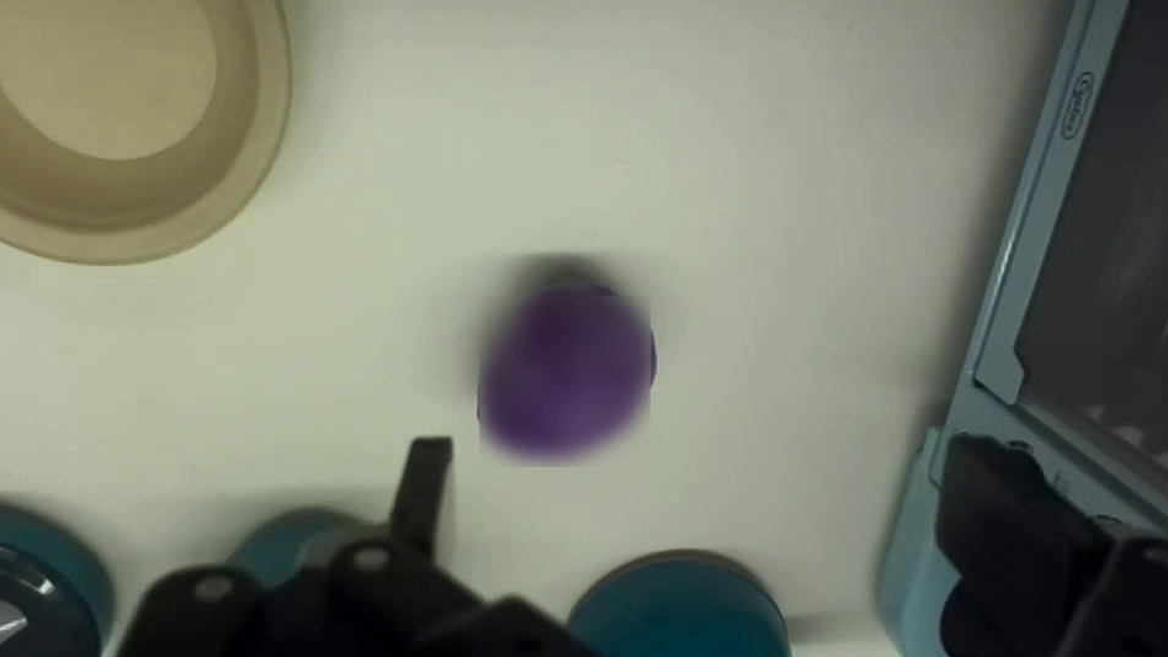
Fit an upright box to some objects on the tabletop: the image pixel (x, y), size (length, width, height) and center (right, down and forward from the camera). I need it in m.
purple round object: [574, 364], [0.077, 0.053, 0.072], [-0.012, 0.011, 0.393] m

